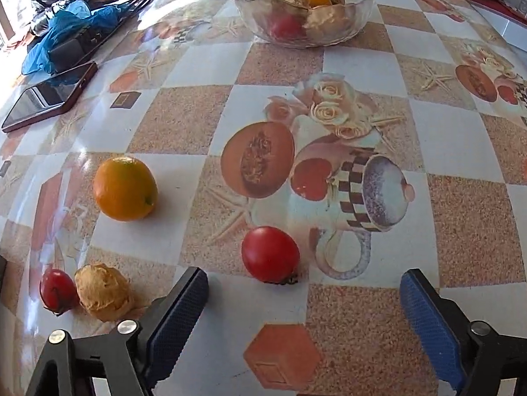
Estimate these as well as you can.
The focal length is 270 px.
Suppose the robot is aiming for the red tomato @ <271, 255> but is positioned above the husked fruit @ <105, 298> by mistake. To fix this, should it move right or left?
right
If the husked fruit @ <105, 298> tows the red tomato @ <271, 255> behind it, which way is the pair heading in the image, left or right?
left
